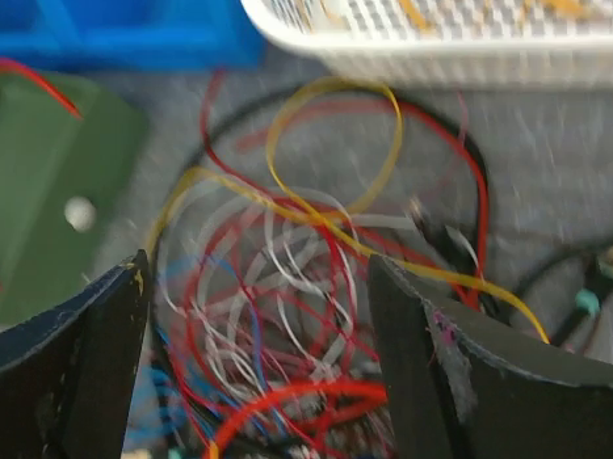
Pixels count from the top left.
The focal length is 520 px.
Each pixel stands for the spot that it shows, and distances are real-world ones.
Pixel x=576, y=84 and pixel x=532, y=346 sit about 262 mm from each other.
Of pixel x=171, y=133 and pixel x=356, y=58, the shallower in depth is pixel x=356, y=58.
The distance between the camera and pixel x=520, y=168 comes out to 307 mm.
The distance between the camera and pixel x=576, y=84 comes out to 298 mm.
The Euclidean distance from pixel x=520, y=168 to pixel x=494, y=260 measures 57 mm.
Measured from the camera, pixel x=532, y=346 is 88 mm away.
